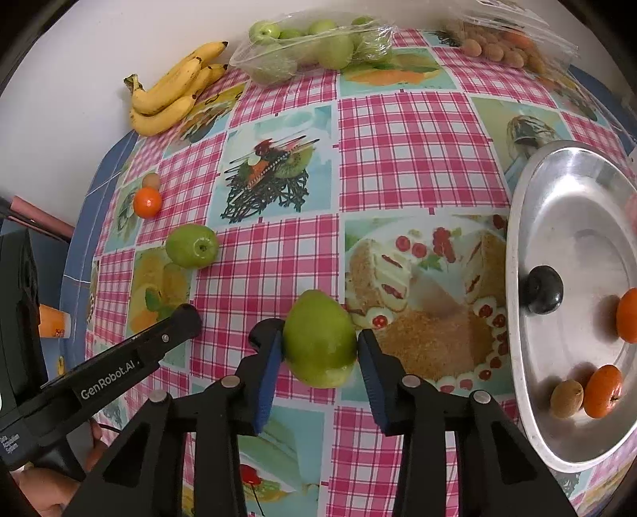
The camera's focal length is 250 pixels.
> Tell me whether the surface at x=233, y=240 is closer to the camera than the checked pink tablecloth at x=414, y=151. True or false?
false
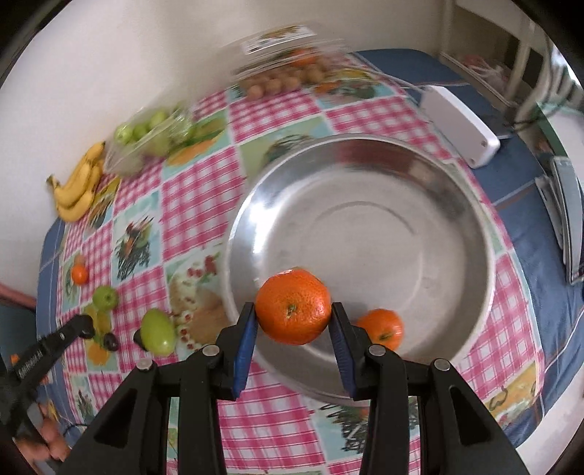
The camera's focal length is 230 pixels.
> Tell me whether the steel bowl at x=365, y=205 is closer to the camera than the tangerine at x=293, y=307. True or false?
false
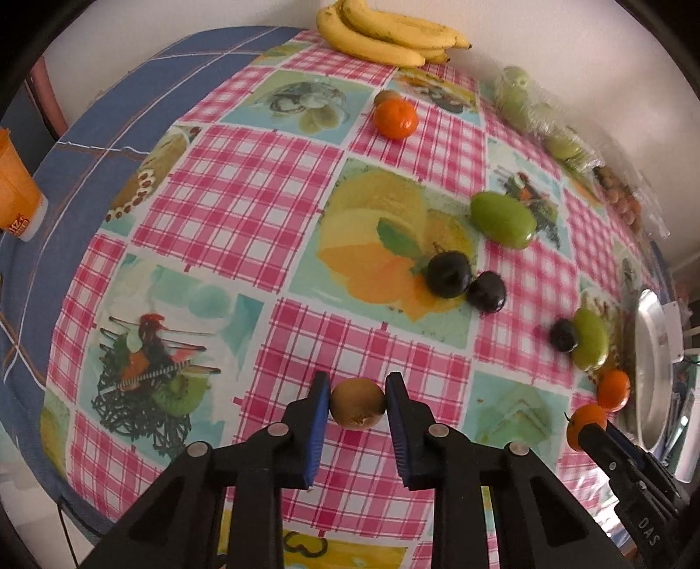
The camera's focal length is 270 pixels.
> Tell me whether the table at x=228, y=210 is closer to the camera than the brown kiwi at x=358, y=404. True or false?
false
